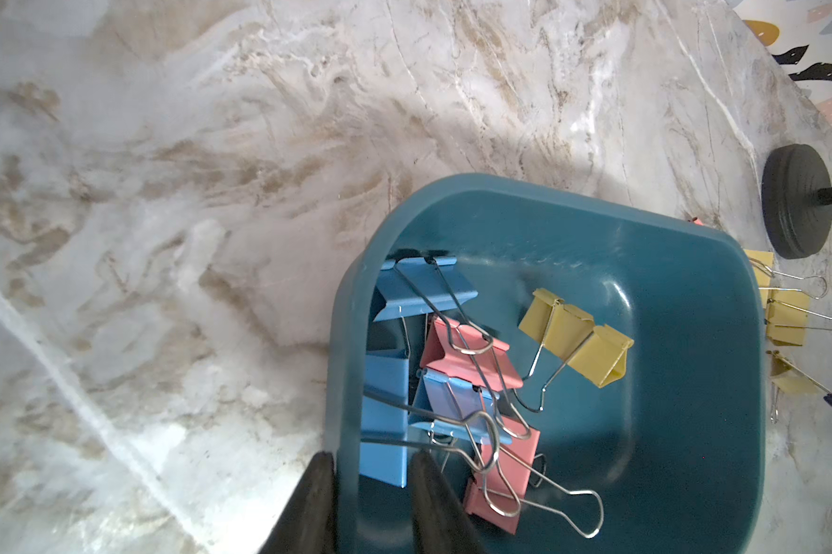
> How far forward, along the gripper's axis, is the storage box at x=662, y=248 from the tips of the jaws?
Around 10.0 centimeters
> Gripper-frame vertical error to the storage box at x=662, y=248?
Up 2.7 centimeters
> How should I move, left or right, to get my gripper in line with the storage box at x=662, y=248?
Right
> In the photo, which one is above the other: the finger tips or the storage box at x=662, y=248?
The storage box at x=662, y=248
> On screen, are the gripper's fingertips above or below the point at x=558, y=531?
Above
